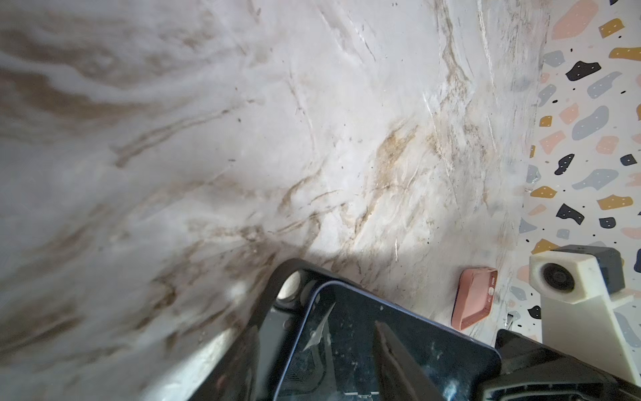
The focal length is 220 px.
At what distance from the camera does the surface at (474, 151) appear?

The surface at (474, 151) is at a depth of 26.4 centimetres.

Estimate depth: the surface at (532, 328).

The distance between the camera and the surface at (532, 328) comes out to 55.7 centimetres.

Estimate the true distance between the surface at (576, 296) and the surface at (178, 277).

distance from the surface at (576, 296) to the surface at (178, 277) is roughly 25.1 centimetres

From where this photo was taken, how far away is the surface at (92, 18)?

From the viewpoint of this photo, the surface at (92, 18) is 6.5 centimetres away.

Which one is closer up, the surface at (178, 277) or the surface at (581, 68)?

Comparing how far the surface at (178, 277) and the surface at (581, 68) are from the camera, the nearer is the surface at (178, 277).

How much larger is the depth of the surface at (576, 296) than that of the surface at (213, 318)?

Relative to the surface at (213, 318), the surface at (576, 296) is further back by 6.3 centimetres.

